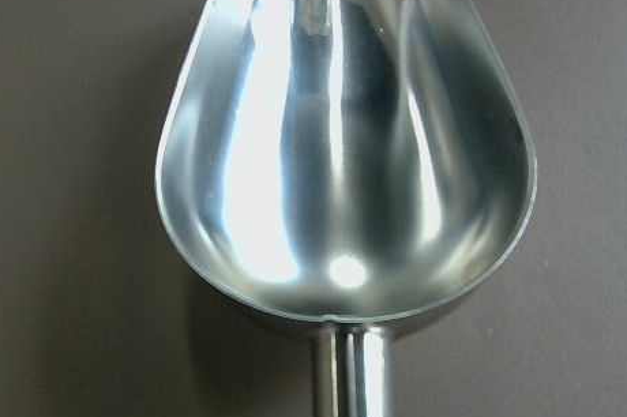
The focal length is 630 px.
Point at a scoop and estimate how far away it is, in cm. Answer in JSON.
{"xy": [346, 165], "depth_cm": 17.7}
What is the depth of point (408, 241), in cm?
16.4
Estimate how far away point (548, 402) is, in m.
0.18
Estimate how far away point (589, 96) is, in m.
0.21
